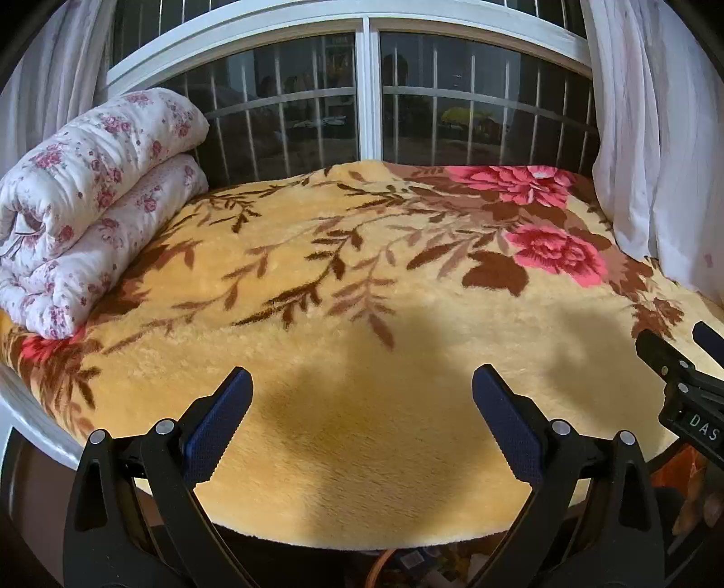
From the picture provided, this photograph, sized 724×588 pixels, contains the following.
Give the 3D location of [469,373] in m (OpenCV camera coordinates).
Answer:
(0.084, 0.063, 0.205)

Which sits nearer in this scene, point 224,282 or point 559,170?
point 224,282

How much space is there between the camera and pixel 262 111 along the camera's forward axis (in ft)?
2.157

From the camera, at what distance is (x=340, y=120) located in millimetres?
685

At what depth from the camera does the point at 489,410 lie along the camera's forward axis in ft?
0.307

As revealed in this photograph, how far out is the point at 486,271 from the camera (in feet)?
1.134

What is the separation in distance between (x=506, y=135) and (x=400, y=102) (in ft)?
1.096

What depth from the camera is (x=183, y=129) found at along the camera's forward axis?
1.486 ft

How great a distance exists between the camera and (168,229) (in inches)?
17.56

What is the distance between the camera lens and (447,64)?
1.807 feet

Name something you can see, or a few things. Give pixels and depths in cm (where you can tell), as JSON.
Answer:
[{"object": "barred window", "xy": [367, 91]}, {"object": "bed", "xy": [362, 281], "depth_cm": 33.1}, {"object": "folded flowered quilt", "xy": [91, 190]}]

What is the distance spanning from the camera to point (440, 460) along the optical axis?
15.0cm

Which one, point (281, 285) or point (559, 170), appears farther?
point (559, 170)

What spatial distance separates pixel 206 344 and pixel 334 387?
0.134 meters

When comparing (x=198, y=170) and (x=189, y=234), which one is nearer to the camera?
(x=189, y=234)

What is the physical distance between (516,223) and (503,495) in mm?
460

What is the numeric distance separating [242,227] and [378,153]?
1.269 feet

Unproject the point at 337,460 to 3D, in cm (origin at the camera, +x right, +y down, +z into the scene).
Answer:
(-1.7, 10.7, 15.5)
